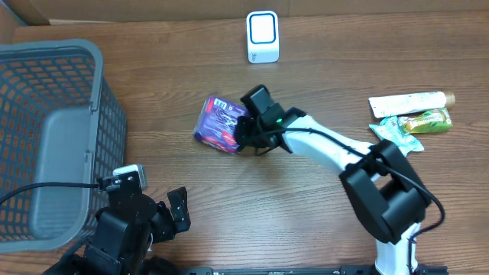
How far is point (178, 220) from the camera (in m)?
0.558
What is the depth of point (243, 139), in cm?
81.5
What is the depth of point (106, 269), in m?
0.418
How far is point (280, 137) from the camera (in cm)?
66.5
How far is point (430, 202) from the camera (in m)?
0.495
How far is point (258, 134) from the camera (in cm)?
78.3
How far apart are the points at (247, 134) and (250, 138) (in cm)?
1.3
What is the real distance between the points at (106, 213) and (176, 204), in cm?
16.3
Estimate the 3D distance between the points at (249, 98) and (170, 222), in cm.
30.8
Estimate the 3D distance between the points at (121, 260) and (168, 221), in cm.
13.0
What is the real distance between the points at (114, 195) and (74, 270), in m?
0.093
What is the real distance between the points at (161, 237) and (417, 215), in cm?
38.2
